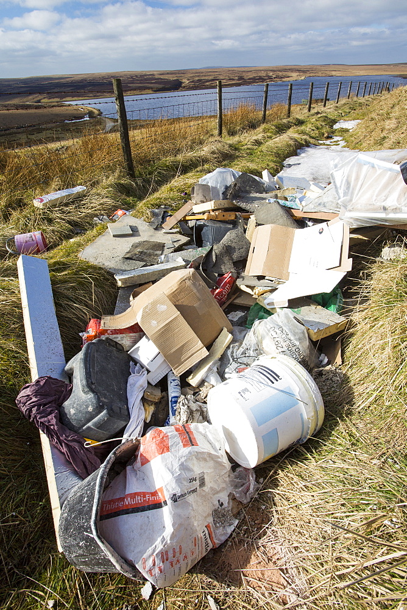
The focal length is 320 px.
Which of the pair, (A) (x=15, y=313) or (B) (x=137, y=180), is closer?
(A) (x=15, y=313)

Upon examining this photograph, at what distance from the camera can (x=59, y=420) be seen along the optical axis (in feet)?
6.70

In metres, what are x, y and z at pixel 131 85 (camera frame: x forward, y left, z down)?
(54.38, 11.98, -36.76)

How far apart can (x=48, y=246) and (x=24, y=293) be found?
164cm

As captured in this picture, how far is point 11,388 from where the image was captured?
7.41ft

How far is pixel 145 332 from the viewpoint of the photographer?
2354mm

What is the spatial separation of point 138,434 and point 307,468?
1051 millimetres

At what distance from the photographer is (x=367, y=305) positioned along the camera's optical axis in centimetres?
256

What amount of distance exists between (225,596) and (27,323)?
2174 mm

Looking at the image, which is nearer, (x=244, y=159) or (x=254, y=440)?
(x=254, y=440)

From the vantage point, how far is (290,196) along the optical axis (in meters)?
4.77

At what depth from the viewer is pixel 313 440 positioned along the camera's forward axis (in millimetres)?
2053

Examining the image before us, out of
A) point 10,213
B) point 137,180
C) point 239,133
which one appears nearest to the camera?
point 10,213

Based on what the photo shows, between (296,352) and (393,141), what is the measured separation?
6.77 m

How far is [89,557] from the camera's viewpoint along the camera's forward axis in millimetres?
1438

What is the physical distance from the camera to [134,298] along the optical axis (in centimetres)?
293

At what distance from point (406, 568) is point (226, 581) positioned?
806 millimetres

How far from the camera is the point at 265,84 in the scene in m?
11.6

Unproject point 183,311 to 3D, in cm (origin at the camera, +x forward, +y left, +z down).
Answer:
(250, 16, 5)

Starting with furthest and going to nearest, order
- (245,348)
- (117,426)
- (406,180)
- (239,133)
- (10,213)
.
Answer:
(239,133) → (10,213) → (406,180) → (245,348) → (117,426)

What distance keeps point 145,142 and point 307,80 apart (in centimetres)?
7883

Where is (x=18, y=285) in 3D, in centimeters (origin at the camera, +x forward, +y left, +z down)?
(294, 167, -18)

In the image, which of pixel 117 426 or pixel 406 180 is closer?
pixel 117 426
